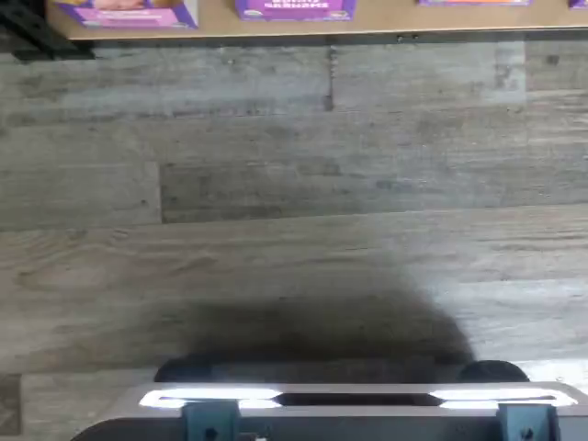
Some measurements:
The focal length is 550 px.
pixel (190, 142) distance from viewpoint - 0.758 m
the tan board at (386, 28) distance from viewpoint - 0.690 m
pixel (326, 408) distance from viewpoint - 0.450 m
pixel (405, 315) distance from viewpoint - 0.759 m
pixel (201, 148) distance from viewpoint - 0.758 m
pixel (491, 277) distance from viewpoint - 0.758 m
